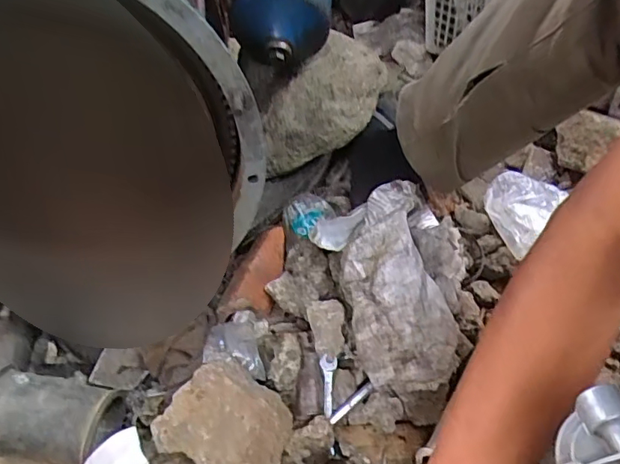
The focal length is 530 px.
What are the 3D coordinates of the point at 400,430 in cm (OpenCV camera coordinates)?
(9.2, 20.1, 53.9)

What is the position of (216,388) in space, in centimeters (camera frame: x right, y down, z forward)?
(-9.2, 15.3, 52.1)

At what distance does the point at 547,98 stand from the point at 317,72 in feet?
0.859

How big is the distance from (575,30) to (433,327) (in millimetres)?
298

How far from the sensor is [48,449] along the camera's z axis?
1.555 ft

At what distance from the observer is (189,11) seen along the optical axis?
0.369 metres

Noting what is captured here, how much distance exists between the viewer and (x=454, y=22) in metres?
0.808

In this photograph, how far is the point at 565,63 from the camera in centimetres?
44.0

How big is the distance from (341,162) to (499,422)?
19.84 inches

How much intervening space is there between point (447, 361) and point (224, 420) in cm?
22.9

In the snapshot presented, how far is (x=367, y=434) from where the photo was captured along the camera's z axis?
1.723 feet

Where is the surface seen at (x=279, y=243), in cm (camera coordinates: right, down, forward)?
(-3.8, 1.4, 65.8)

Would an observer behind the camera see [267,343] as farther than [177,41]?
Yes

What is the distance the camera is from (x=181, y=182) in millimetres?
504

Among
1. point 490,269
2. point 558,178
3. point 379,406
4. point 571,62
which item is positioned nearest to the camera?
point 571,62

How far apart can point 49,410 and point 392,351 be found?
0.320 metres

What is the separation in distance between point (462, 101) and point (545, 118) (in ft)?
0.259

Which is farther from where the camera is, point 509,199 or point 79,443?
point 509,199

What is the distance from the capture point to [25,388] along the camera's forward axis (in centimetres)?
48.5

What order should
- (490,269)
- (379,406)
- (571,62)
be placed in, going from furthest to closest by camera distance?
(490,269) → (379,406) → (571,62)

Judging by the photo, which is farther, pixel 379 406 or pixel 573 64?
pixel 379 406

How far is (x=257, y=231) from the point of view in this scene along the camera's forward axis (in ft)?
2.176

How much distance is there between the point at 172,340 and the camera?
1.814 feet
